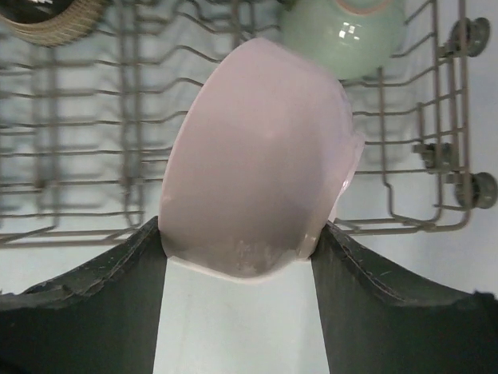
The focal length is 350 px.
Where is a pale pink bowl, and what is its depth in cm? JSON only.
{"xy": [259, 158], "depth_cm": 11.7}
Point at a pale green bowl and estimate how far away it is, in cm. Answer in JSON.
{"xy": [343, 26], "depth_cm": 29.0}
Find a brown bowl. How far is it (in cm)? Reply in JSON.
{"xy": [48, 6], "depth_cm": 28.8}
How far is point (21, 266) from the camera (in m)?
0.345
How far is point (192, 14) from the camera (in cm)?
34.0
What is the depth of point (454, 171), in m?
0.270
